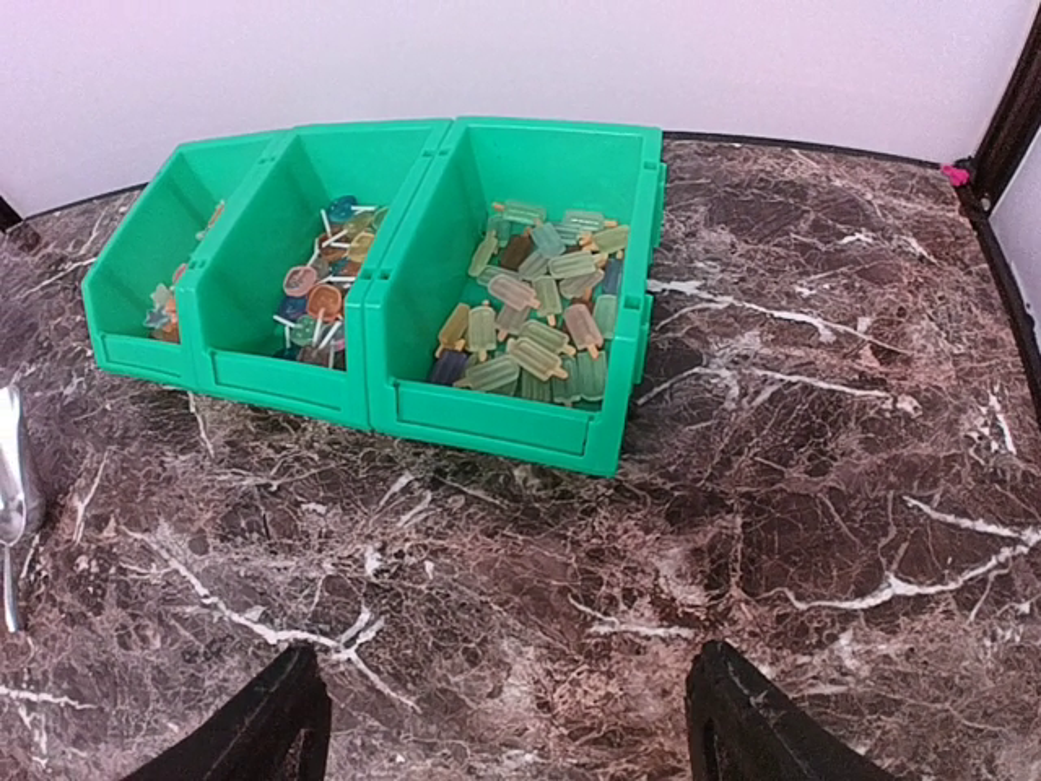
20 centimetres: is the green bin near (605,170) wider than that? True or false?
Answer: false
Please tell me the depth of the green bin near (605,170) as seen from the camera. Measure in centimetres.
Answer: about 30.0 centimetres
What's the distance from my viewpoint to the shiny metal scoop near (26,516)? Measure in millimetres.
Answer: about 286 millimetres
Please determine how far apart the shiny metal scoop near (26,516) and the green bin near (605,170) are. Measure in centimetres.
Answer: about 45.1 centimetres
